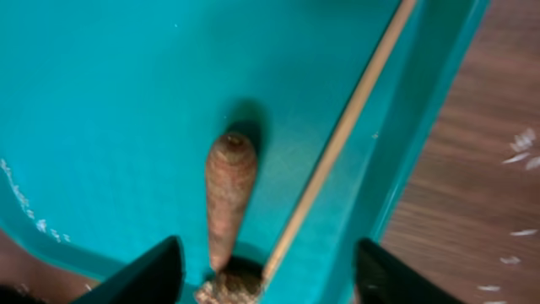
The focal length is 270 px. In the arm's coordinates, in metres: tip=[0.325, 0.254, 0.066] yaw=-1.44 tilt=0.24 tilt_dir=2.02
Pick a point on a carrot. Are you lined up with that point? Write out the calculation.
Carrot: pixel (231, 160)
Where the gripper would land: (295, 159)
Offset right in the image: about -0.026 m
Offset up in the image: about 0.010 m
Image right, in the arm's axes = (cos(yaw), sin(yaw)) = (cos(-1.44), sin(-1.44)) = (0.130, -0.991)
Image up, in the arm's axes = (-sin(yaw), cos(yaw)) = (0.991, 0.130)
Move = offset right * image right + offset up * image up = -0.026 * (0.130, -0.991) + 0.010 * (0.991, 0.130) = (0.007, 0.027) m
Target = tip + move = (0.325, 0.254) + (0.007, 0.027) = (0.332, 0.281) m
Length of the move = sqrt(0.007^2 + 0.027^2) = 0.028 m
Lined up (within 0.02 m)? 0.028 >= 0.02, so no
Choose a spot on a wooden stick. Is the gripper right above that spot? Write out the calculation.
Wooden stick: pixel (363, 91)
Where the gripper would land: (295, 159)
Offset right in the image: about 0.030 m
Offset up in the image: about 0.040 m
Image right, in the arm's axes = (cos(yaw), sin(yaw)) = (cos(-1.44), sin(-1.44)) = (0.130, -0.991)
Image up, in the arm's axes = (-sin(yaw), cos(yaw)) = (0.991, 0.130)
Move = offset right * image right + offset up * image up = 0.030 * (0.130, -0.991) + 0.040 * (0.991, 0.130) = (0.044, -0.025) m
Target = tip + move = (0.325, 0.254) + (0.044, -0.025) = (0.369, 0.229) m
Length of the move = sqrt(0.044^2 + (-0.025)^2) = 0.051 m
Lined up (within 0.02 m)? 0.051 >= 0.02, so no
